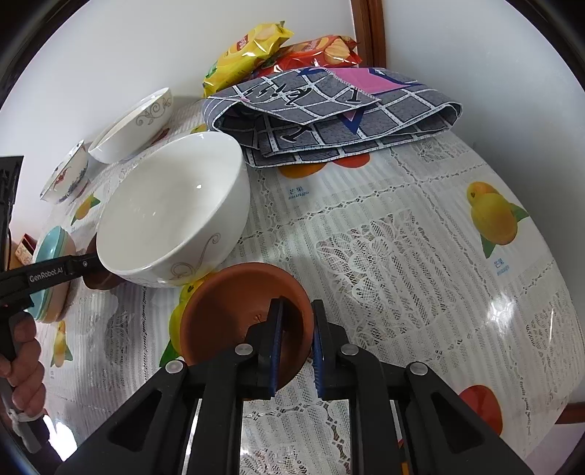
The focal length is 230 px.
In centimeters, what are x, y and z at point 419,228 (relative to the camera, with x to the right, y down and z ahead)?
(8.9, -0.7, 14.2)

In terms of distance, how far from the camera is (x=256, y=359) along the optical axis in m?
0.072

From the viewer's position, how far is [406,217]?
0.485 feet

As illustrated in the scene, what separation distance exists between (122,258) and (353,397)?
0.494 ft

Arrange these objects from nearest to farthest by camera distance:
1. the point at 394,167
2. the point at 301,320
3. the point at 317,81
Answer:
the point at 301,320
the point at 394,167
the point at 317,81

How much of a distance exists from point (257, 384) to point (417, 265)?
0.383ft

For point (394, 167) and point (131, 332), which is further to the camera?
point (394, 167)

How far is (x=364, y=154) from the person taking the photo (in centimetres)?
18.9

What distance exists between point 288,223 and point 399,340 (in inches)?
4.26

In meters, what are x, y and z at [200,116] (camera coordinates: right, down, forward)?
(-0.160, -0.212, 0.329)

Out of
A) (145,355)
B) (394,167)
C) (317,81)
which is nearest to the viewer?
(145,355)

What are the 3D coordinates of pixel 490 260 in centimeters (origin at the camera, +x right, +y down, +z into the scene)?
(14.2, 1.4, 11.6)

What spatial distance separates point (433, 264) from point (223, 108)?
18.3 centimetres

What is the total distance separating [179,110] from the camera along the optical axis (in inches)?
15.46

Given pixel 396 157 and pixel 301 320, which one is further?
pixel 396 157

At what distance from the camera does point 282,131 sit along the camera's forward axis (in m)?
0.193

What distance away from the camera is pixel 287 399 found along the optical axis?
0.100 meters

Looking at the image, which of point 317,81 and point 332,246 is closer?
point 332,246

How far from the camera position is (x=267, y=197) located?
18.2 cm

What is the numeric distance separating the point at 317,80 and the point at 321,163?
5.26 inches

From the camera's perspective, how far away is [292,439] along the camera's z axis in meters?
0.086

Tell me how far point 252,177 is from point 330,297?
0.125m

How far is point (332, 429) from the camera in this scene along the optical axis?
8.6 cm
